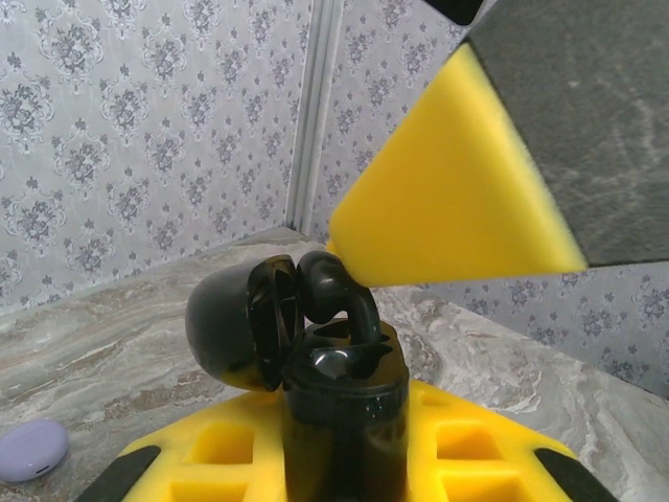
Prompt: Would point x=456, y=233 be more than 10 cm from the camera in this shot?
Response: no

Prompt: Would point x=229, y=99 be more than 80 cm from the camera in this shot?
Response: no

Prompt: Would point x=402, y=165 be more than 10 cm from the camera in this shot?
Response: no

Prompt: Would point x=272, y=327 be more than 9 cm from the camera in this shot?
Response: no

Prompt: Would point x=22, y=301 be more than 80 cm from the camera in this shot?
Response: no

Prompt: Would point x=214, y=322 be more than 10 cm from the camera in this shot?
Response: no

